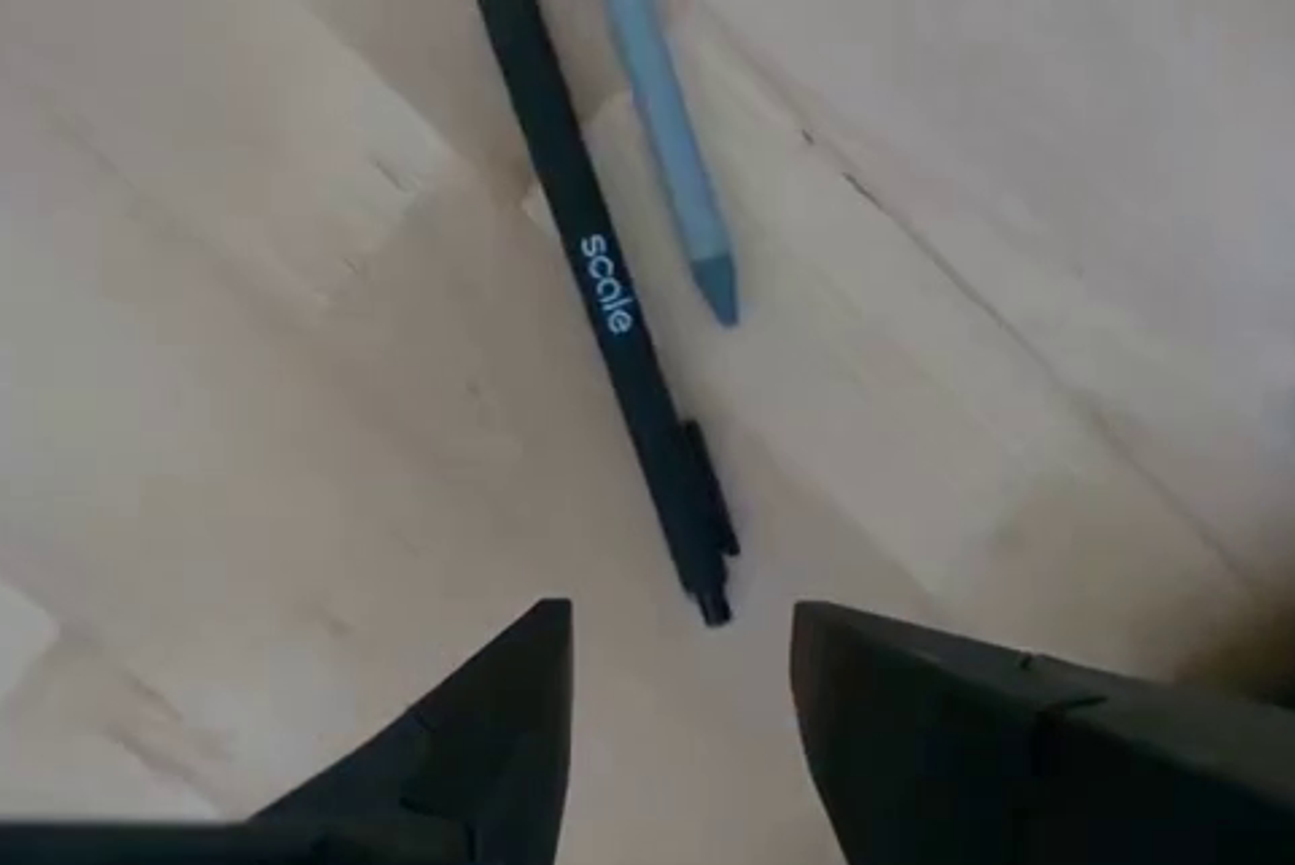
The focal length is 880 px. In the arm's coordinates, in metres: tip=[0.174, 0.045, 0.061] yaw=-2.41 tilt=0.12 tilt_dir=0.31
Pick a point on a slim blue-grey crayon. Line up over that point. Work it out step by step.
Slim blue-grey crayon: at (701, 200)
Where the gripper would land: (704, 468)
Error right in the image ≈ -0.002 m
Error up in the image ≈ 0.050 m
Image right, in the arm's axes = (cos(yaw), sin(yaw)) = (cos(-2.41), sin(-2.41)) = (-0.744, -0.668)
Image up, in the arm's axes = (-sin(yaw), cos(yaw)) = (0.668, -0.744)
Move = error right * image right + error up * image up = -0.002 * (-0.744, -0.668) + 0.050 * (0.668, -0.744) = (0.035, -0.036) m
Goal = tip + move = (0.174, 0.045) + (0.035, -0.036) = (0.209, 0.009) m
Length of the move = sqrt(0.035^2 + (-0.036)^2) = 0.050 m
Lined up to begin with (within 0.02 m)? 0.050 >= 0.02, so no
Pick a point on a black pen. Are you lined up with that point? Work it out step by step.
Black pen: at (682, 483)
Where the gripper would land: (704, 468)
Error right in the image ≈ -0.004 m
Error up in the image ≈ -0.003 m
Image right, in the arm's axes = (cos(yaw), sin(yaw)) = (cos(-2.41), sin(-2.41)) = (-0.744, -0.668)
Image up, in the arm's axes = (-sin(yaw), cos(yaw)) = (0.668, -0.744)
Move = error right * image right + error up * image up = -0.004 * (-0.744, -0.668) + (-0.003) * (0.668, -0.744) = (0.001, 0.005) m
Goal = tip + move = (0.174, 0.045) + (0.001, 0.005) = (0.175, 0.050) m
Length of the move = sqrt(0.001^2 + 0.005^2) = 0.005 m
Lined up (within 0.02 m)? 0.005 < 0.02, so yes
